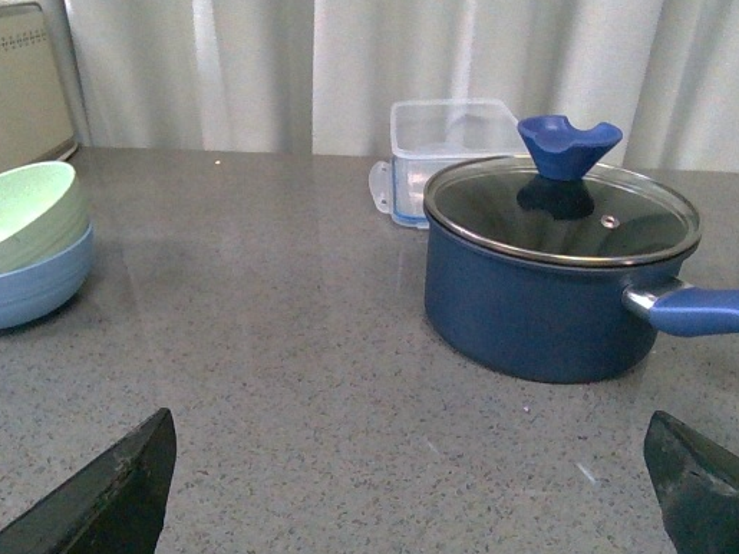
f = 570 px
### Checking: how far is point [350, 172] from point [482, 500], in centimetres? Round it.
48 cm

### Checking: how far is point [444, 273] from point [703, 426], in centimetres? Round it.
17 cm

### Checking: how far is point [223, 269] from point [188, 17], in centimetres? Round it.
38 cm

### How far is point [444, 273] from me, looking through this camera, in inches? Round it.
Looks like 14 in.

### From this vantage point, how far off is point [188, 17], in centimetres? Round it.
Looks like 68 cm.

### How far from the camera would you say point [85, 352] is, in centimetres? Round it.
37 cm or so.

